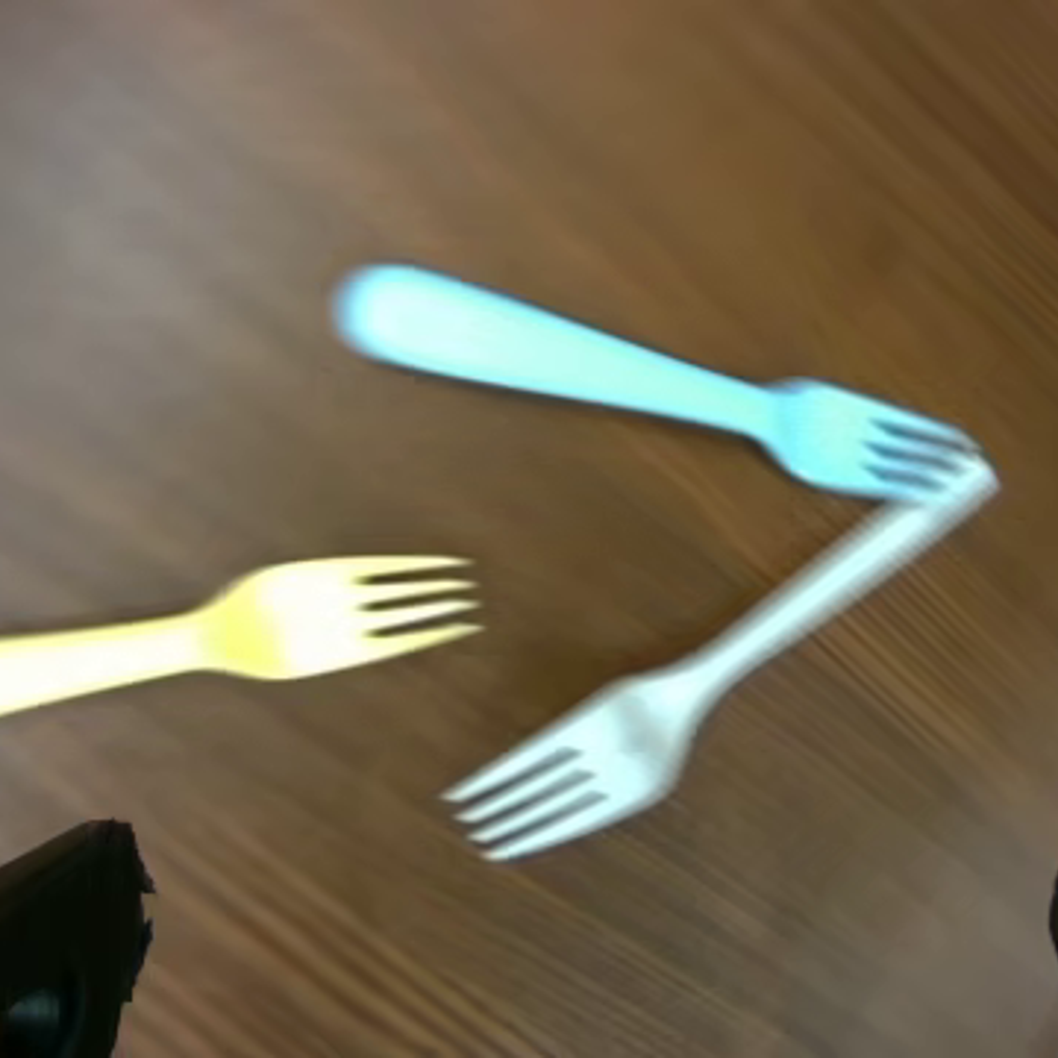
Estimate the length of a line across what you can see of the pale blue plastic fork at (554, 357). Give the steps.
True size ≈ 16.9 cm
Edge pixels: (336, 294), (954, 473)
Apparent size = √((954 − 336)² + (473 − 294)²) = 643 px
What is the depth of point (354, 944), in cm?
22.2
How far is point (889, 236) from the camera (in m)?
0.259
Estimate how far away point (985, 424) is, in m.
0.268
